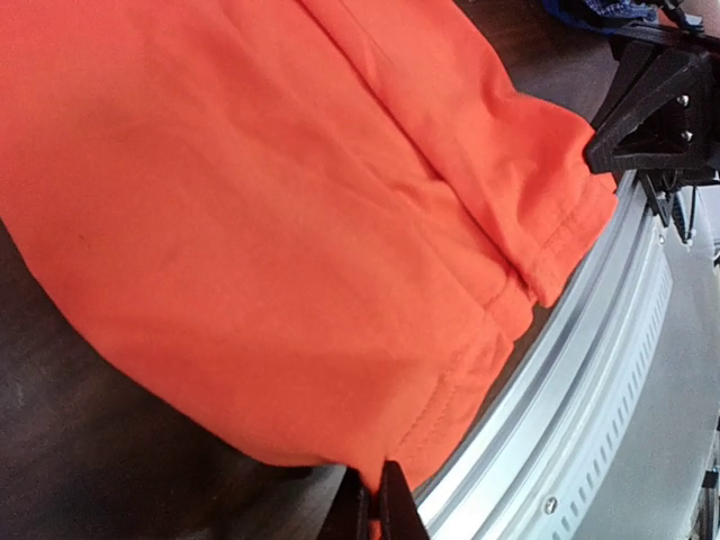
Input: Compute the norm of the vector from point column 419, row 34 to point column 115, row 249. Measure in cm.
Output: It comes to 16.4cm.
Input: Compute the norm of the vector from point column 89, row 511 to point column 151, row 313. Measure in cm.
Output: It comes to 6.8cm.
Input: Compute the norm of the vector from point column 575, row 231 to point column 271, row 154. Measure in cm.
Output: It comes to 14.6cm.
Input: In this picture, how far from the camera is point column 89, row 511? Measure in cm.
Output: I'd say 7.9cm.
Input: Depth to point column 271, row 154, please. Measure in cm.
Output: Approximately 11.5cm.
Input: Give the depth of point column 185, row 338 relative to the camera. Measure in cm.
Output: 9.7cm, roughly.
